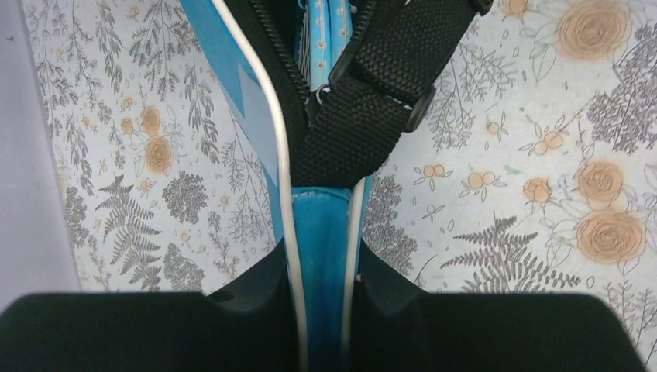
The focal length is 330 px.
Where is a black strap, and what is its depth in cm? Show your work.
Location: (390, 63)
Edges: (339, 60), (424, 112)
Apparent size = sqrt((424 - 339)^2 + (112 - 60)^2) = 100 px
True size ≈ 2.5 cm
Depth = focal length * true size / apparent size = 330 * 2.5 / 100 = 8.2 cm
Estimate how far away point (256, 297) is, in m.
0.074
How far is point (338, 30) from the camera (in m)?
0.091
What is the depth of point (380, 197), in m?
0.294
